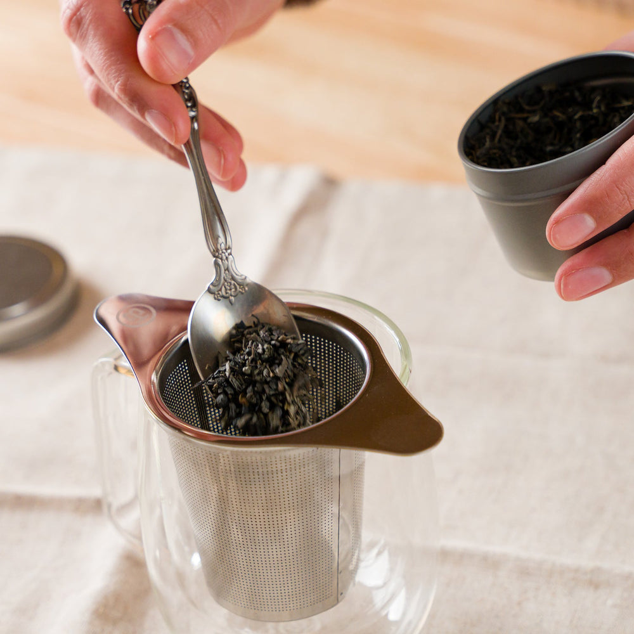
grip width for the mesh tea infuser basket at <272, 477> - 7.2 centimetres
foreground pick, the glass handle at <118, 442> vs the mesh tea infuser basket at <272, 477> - the mesh tea infuser basket
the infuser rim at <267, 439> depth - 31.3 centimetres
